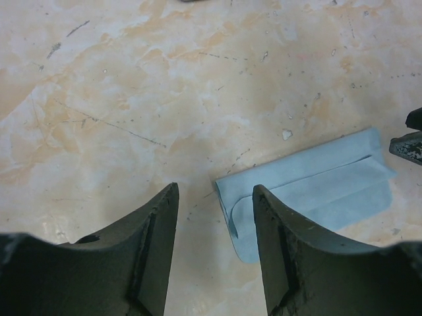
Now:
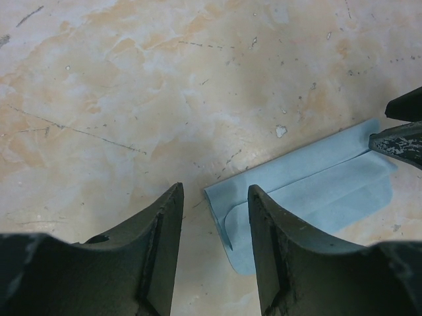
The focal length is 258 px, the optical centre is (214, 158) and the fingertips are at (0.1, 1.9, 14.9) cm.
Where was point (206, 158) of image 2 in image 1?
[218, 154]
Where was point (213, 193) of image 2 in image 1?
[223, 185]
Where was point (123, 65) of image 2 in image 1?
[151, 71]
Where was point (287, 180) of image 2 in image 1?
[291, 178]
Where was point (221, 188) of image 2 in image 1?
[230, 181]
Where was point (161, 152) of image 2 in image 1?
[178, 146]
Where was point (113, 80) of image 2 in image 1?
[142, 83]
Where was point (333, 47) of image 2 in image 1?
[338, 62]
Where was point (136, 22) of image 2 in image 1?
[164, 35]
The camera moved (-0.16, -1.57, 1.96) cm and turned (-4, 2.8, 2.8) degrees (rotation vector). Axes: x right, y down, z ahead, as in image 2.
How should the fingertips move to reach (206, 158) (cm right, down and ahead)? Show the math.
Same point in image 1: (218, 154)
Lens distortion: small
With the camera's turn undone = (218, 154) rotated by (4, -2.8, -2.8) degrees = (205, 136)
Shift in y = 136 - 158 = -22 px
Pixels from centre = 136 - 158 = -22 px
Depth = (focal length * move down - pixels from centre * move ahead) / shift = (258 * (-1.57) - (-22) * 1.96) / (-22) = (-405.06 - (-43.12)) / (-22) = -361.94 / (-22) = 16.5 cm
Right of the camera = (x - centre x) * depth / focal length = (206 - 214) * 16.5 / 258 = -0.5 cm
Down from the camera = (y - centre y) * depth / focal length = (158 - 158) * 16.5 / 258 = 0.0 cm
From the fingertips = (right, down, depth) - fingertips = (-0.5, 0.0, 16.5) - (0.1, 1.9, 14.9) = (-0.6, -1.9, 1.6) cm
Between the fingers? no
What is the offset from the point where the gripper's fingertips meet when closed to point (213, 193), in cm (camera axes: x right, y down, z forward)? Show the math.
Same point in image 1: (223, 185)
Lens distortion: small
With the camera's turn undone = (223, 185) rotated by (4, -2.8, -2.8) degrees = (211, 167)
Shift in y = 167 - 193 = -26 px
Pixels from centre = 167 - 158 = 9 px
Depth = (focal length * move down - pixels from centre * move ahead) / shift = (258 * (-1.57) - 9 * 1.96) / (-26) = (-405.06 - 17.64) / (-26) = -422.7 / (-26) = 16.3 cm
Right of the camera = (x - centre x) * depth / focal length = (213 - 214) * 16.3 / 258 = -0.1 cm
Down from the camera = (y - centre y) * depth / focal length = (193 - 158) * 16.3 / 258 = 2.2 cm
From the fingertips = (right, down, depth) - fingertips = (-0.1, 2.2, 16.3) - (0.1, 1.9, 14.9) = (-0.2, 0.3, 1.4) cm
Between the fingers? maybe
